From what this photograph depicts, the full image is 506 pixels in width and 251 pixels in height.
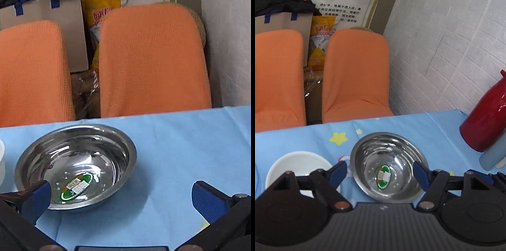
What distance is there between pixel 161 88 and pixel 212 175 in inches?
21.83

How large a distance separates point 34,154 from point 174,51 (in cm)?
61.8

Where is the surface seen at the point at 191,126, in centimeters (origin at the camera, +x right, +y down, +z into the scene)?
(10.3, 0.1, 36.1)

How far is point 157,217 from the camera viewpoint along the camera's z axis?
0.23m

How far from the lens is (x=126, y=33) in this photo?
2.467 ft

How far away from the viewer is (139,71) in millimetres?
781

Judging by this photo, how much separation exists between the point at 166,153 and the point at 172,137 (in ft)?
0.12

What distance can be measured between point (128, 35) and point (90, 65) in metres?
0.38

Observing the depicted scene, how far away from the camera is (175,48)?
2.487 ft

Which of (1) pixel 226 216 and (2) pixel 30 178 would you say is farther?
(2) pixel 30 178

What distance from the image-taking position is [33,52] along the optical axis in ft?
2.46

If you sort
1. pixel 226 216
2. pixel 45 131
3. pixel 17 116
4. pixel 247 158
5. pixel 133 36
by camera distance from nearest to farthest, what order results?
pixel 226 216
pixel 247 158
pixel 45 131
pixel 133 36
pixel 17 116

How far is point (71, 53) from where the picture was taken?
102.5 centimetres

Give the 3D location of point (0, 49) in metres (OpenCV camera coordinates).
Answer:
(-0.459, -0.281, 0.763)

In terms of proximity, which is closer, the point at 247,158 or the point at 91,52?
the point at 247,158

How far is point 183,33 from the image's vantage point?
0.75 meters

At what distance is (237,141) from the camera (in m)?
0.32

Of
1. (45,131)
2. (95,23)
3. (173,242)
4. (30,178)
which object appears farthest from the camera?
(95,23)

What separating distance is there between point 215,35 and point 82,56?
60.4 cm

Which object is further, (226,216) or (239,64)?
(239,64)

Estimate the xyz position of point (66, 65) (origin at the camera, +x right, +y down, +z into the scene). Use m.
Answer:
(-0.196, -0.200, 0.760)

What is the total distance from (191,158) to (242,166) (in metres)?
0.07

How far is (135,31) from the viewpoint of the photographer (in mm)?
752
